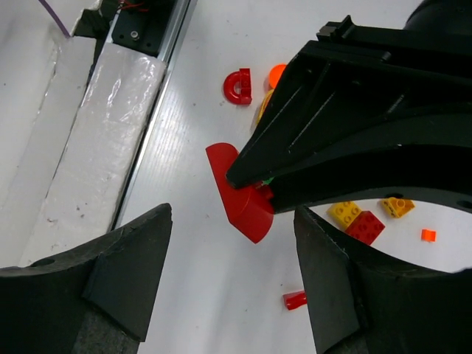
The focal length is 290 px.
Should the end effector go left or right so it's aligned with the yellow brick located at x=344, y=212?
right
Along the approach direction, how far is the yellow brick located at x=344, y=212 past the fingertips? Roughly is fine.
~140 mm
